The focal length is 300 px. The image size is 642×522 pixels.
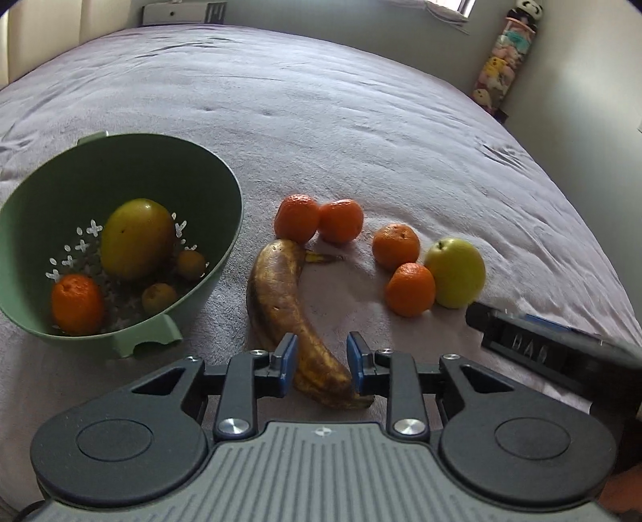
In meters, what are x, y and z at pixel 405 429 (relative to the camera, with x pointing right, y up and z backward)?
(0.019, -0.037, -0.061)

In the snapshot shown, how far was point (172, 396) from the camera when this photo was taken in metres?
0.068

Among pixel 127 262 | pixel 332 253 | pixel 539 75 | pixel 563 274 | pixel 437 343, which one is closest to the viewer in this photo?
pixel 127 262

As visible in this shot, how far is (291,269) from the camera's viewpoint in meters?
0.223

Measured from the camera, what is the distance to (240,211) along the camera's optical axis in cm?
17.9

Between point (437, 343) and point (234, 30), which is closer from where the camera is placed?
point (437, 343)

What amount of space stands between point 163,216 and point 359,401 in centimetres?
19.2

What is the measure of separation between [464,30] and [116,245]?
2598 mm

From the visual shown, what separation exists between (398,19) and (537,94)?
3.806 feet

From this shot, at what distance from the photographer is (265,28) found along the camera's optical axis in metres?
1.602

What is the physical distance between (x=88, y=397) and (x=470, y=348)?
316 mm

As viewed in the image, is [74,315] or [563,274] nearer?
[74,315]

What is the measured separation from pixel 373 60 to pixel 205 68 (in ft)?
2.684

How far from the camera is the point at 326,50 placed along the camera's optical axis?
3.177 feet

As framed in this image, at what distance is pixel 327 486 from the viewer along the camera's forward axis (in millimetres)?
44

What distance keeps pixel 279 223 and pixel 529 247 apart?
15.43 inches

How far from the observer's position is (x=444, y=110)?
2.594 feet

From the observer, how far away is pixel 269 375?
0.333 feet

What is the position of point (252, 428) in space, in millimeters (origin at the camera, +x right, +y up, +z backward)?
(-16, -38, -62)

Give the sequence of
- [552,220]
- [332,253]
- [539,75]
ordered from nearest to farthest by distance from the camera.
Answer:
1. [332,253]
2. [552,220]
3. [539,75]

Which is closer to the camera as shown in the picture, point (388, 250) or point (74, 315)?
point (74, 315)

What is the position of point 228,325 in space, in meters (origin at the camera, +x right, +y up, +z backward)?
(-0.069, -0.041, -0.210)

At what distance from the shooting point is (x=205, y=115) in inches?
15.82
